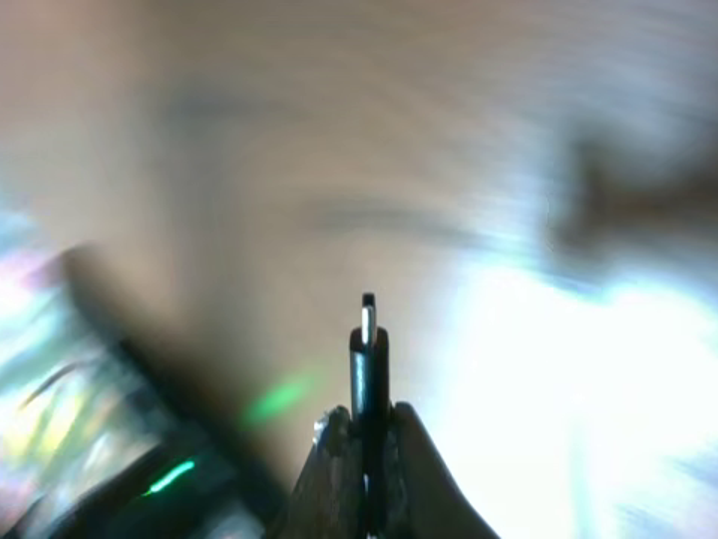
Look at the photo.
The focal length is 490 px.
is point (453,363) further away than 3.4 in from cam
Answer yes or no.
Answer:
yes
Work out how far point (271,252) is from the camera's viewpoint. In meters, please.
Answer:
0.187 m
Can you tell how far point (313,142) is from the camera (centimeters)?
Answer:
14.8 cm
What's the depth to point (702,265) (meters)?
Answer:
0.092 m
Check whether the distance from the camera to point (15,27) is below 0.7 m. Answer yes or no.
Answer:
yes
